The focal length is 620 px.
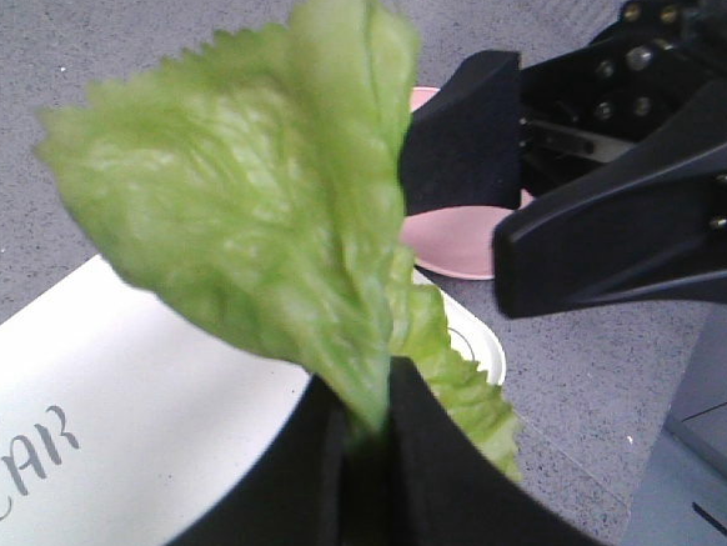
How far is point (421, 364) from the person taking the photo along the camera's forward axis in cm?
13.5

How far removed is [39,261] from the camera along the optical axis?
411 millimetres

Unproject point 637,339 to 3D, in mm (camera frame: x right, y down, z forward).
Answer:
(227, 55, 520)

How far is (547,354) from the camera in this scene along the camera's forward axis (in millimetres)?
488

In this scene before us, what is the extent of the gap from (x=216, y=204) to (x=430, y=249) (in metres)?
0.402

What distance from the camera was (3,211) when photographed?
42.2 centimetres

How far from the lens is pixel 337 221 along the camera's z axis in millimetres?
103

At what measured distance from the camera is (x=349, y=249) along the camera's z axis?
102mm

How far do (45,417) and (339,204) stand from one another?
334mm

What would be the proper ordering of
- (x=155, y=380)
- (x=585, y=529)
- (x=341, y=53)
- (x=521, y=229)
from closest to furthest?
(x=341, y=53)
(x=521, y=229)
(x=155, y=380)
(x=585, y=529)

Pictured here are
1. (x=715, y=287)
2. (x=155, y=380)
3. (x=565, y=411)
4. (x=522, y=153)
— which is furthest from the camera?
(x=565, y=411)

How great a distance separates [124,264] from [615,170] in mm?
103

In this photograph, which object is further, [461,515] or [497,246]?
[497,246]

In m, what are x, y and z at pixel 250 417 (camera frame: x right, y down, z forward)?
(-0.072, 0.092, 0.398)

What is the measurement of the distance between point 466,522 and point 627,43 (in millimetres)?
165

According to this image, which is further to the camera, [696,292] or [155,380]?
[155,380]

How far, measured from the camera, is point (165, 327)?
410 millimetres

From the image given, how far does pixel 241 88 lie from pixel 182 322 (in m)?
0.330

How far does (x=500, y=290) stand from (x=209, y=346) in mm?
310

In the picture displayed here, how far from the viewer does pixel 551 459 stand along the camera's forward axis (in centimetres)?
44.7

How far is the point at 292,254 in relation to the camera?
0.102 metres

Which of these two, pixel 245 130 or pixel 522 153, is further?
pixel 522 153

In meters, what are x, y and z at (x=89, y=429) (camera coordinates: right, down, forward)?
(-0.161, 0.092, 0.369)
